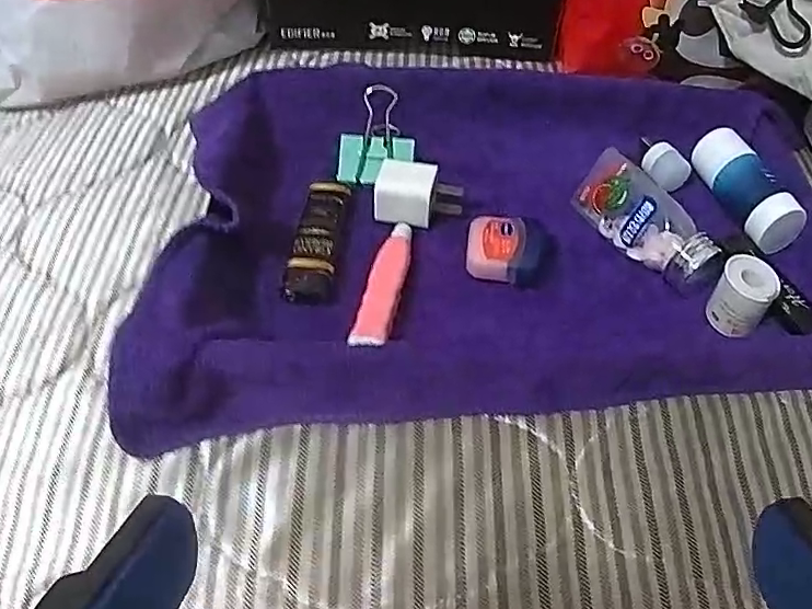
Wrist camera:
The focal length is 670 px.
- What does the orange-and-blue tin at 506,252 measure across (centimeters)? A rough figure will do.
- I'd put it at 4 cm.
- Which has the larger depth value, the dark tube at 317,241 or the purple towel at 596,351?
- It's the dark tube.
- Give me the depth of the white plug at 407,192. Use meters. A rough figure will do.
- The white plug at 407,192 sits about 0.33 m away.
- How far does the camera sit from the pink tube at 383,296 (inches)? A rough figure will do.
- It's about 12 in away.
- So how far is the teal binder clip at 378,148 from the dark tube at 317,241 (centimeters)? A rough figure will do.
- Roughly 7 cm in a straight line.
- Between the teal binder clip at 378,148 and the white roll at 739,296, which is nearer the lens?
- The white roll is nearer the lens.
